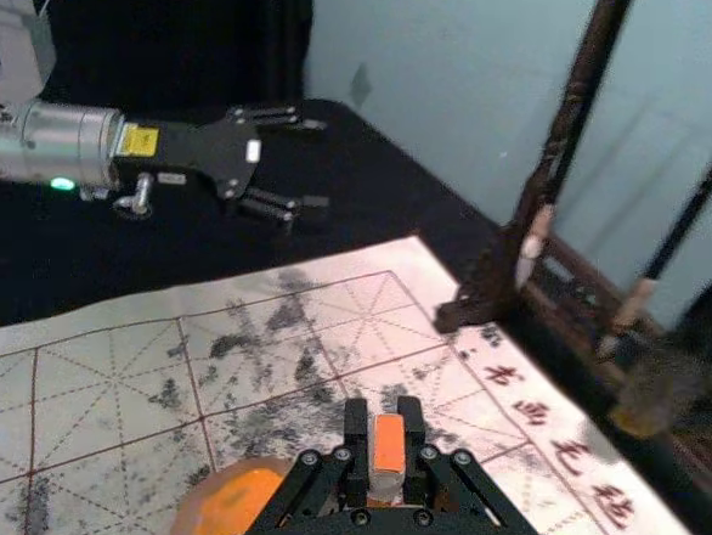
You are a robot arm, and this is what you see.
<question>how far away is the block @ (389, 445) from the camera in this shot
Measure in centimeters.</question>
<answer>13.9 cm.</answer>
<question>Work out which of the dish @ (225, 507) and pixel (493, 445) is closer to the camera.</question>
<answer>The dish @ (225, 507).</answer>
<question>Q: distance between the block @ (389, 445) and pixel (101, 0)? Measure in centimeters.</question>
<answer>90.0 cm.</answer>
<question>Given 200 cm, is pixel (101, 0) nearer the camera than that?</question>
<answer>Yep.</answer>
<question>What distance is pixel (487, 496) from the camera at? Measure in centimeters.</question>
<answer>12.1 cm.</answer>
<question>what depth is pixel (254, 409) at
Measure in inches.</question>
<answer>13.0 in.</answer>
